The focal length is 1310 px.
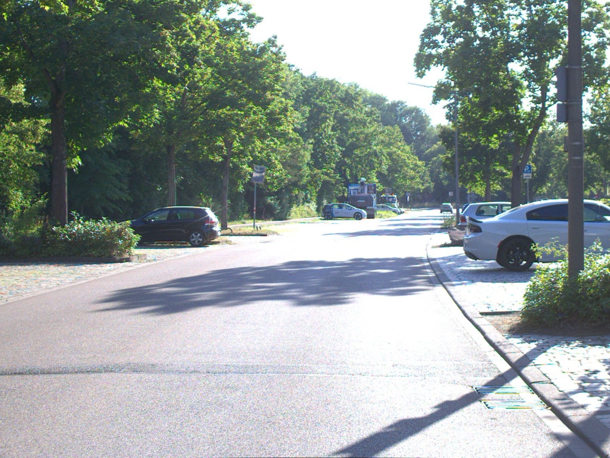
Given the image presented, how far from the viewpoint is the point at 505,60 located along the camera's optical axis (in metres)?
41.1

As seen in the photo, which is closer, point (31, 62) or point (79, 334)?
point (79, 334)

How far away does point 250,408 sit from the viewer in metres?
10.2

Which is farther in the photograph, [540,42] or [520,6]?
[520,6]

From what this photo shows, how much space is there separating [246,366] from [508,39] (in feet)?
102

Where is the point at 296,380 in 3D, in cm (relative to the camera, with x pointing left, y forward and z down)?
(7, 1177, 136)

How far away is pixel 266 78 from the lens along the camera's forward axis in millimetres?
51117

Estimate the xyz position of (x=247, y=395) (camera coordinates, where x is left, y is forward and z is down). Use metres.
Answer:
(0.48, 10.93, 1.38)

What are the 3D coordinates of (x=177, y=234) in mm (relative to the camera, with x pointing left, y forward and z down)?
(4750, 48848, 188)

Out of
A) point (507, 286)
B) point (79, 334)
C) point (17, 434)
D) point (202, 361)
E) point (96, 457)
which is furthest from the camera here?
point (507, 286)

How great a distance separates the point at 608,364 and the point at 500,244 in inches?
600

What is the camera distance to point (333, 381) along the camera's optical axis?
466 inches

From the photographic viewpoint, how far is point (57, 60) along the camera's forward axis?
34.2 meters

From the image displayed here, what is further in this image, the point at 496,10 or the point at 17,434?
the point at 496,10

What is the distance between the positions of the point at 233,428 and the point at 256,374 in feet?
9.95

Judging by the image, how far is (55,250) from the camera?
35.8m

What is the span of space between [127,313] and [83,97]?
62.6ft

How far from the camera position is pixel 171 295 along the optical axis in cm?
2240

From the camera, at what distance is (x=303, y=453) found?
8.21 meters

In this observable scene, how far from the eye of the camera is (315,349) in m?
14.2

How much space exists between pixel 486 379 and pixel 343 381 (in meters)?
1.35

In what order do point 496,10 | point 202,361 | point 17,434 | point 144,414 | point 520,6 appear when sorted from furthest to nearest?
point 520,6 → point 496,10 → point 202,361 → point 144,414 → point 17,434

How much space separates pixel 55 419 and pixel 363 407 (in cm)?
240
